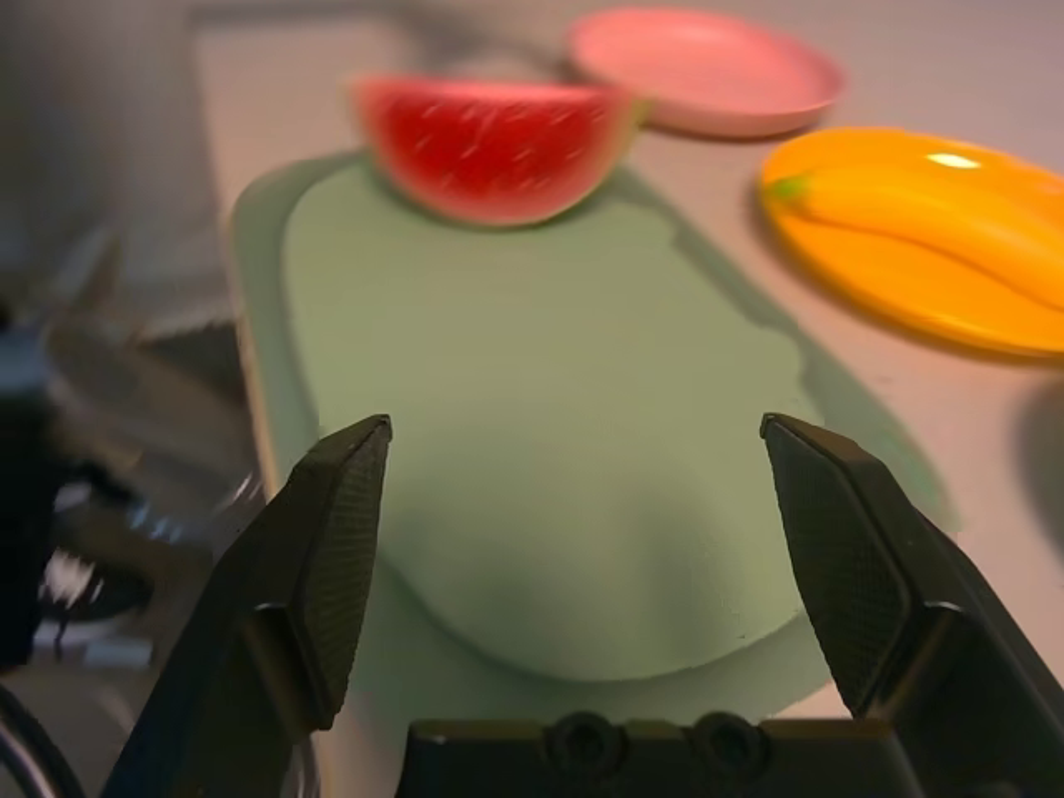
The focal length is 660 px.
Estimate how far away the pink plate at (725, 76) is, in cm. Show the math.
True size ≈ 17.9 cm
Edge pixels: (571, 49), (836, 97)
Apparent size = √((836 − 571)² + (97 − 49)²) = 269 px
Depth = focal length × true size ÷ apparent size = 660 × 17.9 ÷ 269 = 43.9 cm
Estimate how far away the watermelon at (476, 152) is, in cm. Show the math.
True size ≈ 11.4 cm
Edge pixels: (370, 147), (617, 159)
Apparent size = √((617 − 370)² + (159 − 147)²) = 247 px
Depth = focal length × true size ÷ apparent size = 660 × 11.4 ÷ 247 = 30.5 cm
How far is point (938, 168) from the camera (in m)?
0.37
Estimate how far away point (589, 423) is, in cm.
23.9
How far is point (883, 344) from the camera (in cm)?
27.6
